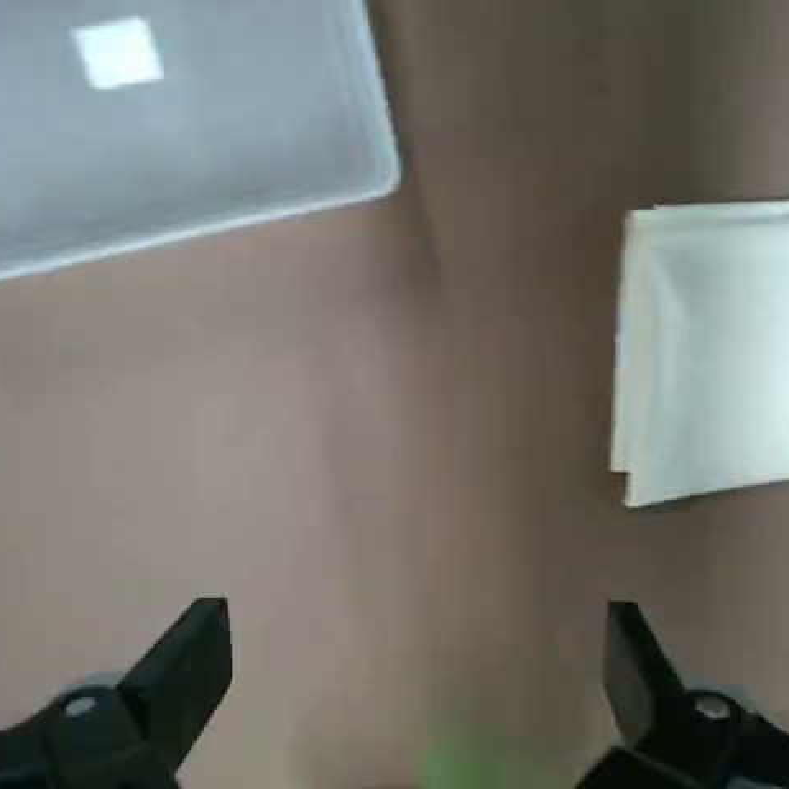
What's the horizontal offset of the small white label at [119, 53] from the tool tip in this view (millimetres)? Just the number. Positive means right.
-221
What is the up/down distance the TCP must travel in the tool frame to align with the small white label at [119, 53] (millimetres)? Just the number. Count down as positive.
-248
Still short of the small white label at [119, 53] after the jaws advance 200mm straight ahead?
Yes.
